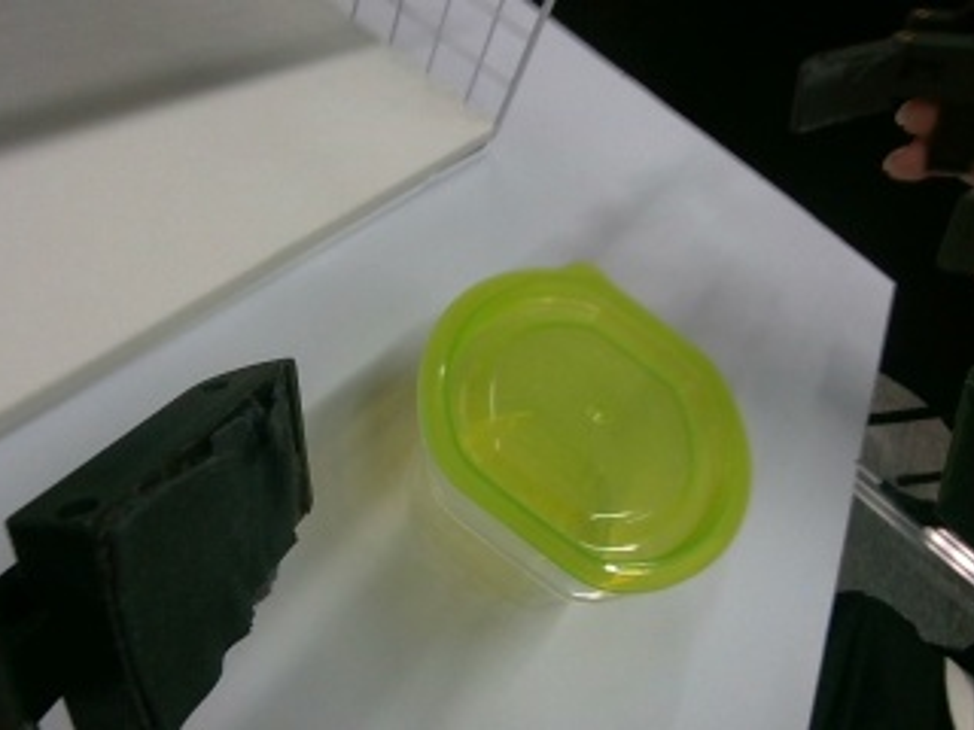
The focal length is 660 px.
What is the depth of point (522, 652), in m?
0.204
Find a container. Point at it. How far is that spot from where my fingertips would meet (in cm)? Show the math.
Where the fingertips would meet: pixel (619, 409), depth ≈ 11.4 cm
Container: pixel (588, 424), depth ≈ 19.8 cm
Forward = object depth - fingertip depth = 19.8 - 11.4 = 8.4 cm
Right of the fingertips ≈ -0.2 cm
Down from the fingertips ≈ 1.0 cm
Distance = √(forward² + right² + down²) = √(8.4² + (-0.2)² + 1.0²) = 8.5 cm
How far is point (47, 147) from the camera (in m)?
0.219
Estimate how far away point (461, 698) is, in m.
0.188
